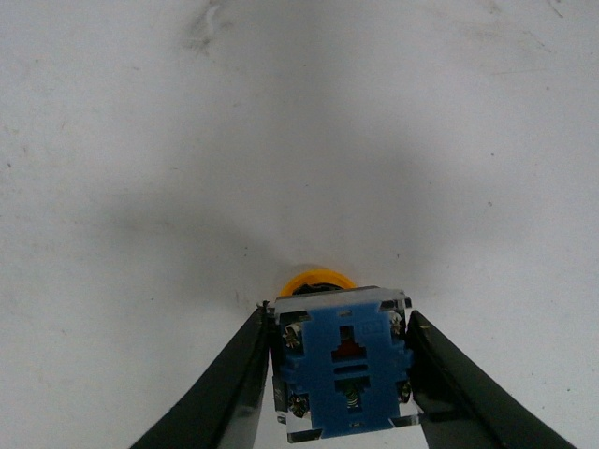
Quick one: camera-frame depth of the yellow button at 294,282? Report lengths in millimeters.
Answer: Close to 159 mm.
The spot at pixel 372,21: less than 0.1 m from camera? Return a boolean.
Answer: False
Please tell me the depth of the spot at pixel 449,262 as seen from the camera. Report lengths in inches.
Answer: It's roughly 6.4 in from the lens.
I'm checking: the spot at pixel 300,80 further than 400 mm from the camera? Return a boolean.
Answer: False
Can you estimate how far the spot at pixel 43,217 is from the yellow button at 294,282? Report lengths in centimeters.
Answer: Somewhere around 11.1 cm.
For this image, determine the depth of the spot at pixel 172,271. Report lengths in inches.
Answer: Maybe 6.2 in.
